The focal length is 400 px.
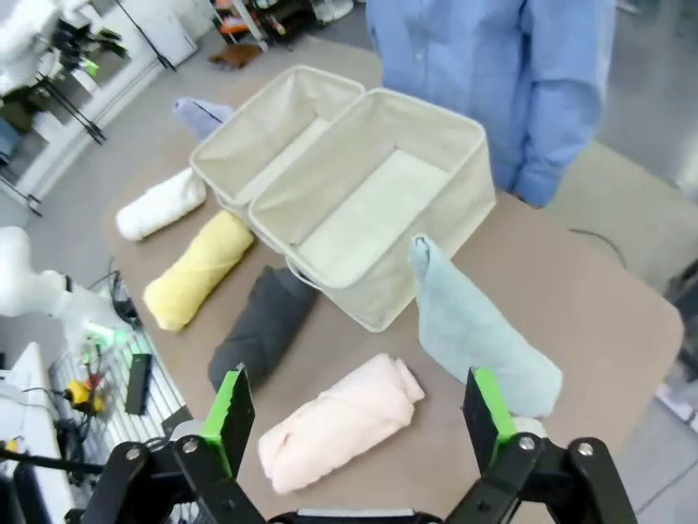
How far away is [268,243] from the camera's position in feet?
2.24

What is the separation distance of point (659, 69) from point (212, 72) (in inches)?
137.24

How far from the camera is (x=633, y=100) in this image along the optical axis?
1573 mm

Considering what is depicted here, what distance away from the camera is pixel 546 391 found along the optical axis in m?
0.41

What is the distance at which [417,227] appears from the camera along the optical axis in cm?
44.9

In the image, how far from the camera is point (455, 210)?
0.49 meters

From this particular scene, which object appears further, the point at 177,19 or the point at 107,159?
the point at 177,19

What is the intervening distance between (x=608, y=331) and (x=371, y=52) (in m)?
2.47

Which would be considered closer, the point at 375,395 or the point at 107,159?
the point at 375,395

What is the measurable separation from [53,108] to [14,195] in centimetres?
103.2

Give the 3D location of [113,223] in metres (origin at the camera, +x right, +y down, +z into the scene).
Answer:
(-0.627, -0.127, 0.920)

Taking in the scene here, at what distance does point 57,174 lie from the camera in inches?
133.75

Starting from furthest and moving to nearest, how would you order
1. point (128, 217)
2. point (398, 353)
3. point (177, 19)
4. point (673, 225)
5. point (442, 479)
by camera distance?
point (177, 19)
point (673, 225)
point (128, 217)
point (398, 353)
point (442, 479)

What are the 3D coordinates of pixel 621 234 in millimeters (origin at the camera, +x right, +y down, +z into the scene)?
(1109, -151, 1348)

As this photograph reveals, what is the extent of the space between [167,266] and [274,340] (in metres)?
0.36

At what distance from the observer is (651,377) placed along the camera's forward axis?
0.38m

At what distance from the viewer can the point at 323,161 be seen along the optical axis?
586mm

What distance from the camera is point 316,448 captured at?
0.43 meters

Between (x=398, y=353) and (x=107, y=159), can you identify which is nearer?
(x=398, y=353)

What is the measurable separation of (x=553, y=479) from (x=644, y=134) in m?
2.10

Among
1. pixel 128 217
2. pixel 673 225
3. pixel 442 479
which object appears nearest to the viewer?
pixel 442 479

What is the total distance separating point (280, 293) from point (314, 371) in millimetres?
121

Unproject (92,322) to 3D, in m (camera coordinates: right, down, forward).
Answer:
(-0.656, 0.131, 0.854)
